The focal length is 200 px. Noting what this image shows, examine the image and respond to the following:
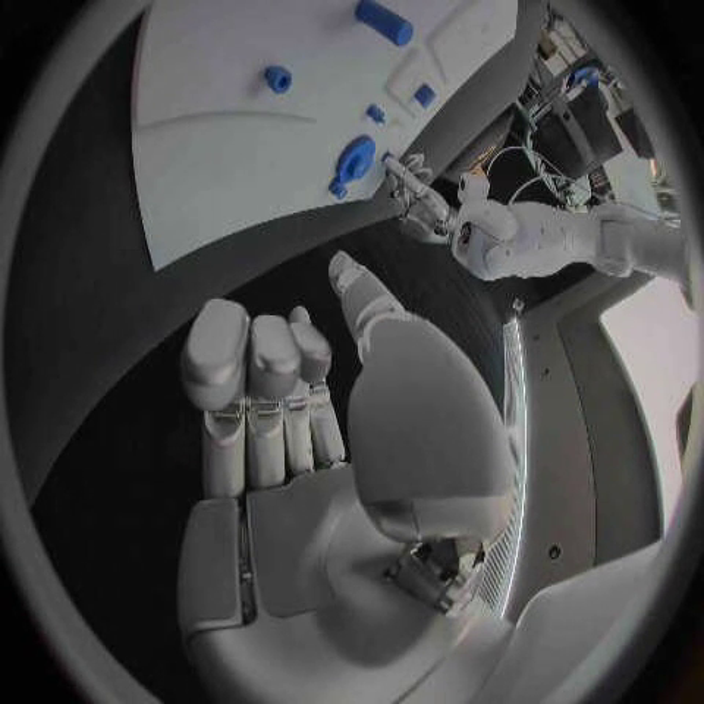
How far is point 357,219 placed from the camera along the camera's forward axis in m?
0.44

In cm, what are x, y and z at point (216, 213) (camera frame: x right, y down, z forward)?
(-11.7, -10.0, 14.0)

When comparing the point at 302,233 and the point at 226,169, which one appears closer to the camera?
the point at 226,169

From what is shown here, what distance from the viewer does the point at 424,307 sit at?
1215 mm

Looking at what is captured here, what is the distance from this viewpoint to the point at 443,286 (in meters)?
1.47

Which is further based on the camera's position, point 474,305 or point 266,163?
point 474,305

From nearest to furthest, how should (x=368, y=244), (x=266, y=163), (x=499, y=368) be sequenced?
1. (x=266, y=163)
2. (x=368, y=244)
3. (x=499, y=368)

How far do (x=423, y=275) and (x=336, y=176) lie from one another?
1.27 m

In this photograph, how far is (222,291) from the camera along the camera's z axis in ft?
0.83

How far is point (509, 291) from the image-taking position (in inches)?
86.99

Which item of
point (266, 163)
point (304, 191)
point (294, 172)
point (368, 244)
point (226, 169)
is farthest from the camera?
point (368, 244)

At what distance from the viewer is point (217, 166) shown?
0.10 meters

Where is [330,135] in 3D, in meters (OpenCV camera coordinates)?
(-0.016, -0.181, 0.159)

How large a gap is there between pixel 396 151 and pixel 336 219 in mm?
155

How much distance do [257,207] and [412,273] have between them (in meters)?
1.24

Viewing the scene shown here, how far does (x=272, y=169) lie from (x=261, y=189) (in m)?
0.02

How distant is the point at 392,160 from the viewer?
0.824 feet

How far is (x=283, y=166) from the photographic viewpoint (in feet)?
0.51

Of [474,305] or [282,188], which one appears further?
[474,305]

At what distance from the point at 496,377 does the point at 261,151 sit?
225.7 centimetres

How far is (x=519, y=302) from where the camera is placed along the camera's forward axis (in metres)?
2.15

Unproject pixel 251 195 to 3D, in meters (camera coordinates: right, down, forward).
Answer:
(-0.092, -0.121, 0.156)

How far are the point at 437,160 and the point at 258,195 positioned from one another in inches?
21.92
